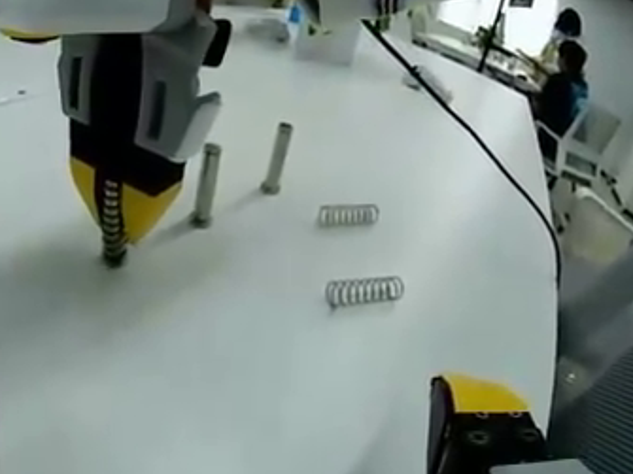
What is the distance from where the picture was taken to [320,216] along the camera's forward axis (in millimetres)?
311

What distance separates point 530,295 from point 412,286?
129mm

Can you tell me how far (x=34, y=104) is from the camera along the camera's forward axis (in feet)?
1.100

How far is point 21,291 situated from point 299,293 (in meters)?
0.162

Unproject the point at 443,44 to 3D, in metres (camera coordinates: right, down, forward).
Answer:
(1.241, -1.670, 3.207)

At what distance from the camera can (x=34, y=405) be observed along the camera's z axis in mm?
130

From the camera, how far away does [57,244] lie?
206 mm

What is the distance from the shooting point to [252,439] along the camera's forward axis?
0.527ft

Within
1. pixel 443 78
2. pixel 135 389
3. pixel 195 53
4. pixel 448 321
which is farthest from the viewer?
pixel 443 78

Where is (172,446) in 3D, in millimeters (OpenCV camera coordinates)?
(-55, 91, 144)

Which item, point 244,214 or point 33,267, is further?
point 244,214

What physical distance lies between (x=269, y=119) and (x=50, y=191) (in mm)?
275

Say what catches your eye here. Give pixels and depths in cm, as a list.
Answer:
- held spring (116, 220): 19.0 cm
- loose springs (344, 216): 31.4 cm

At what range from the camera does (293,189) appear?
0.338 meters

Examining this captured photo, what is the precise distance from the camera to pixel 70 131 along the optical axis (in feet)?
0.558

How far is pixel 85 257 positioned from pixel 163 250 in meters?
0.049

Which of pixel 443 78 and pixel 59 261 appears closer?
pixel 59 261

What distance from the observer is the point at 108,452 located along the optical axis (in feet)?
0.429
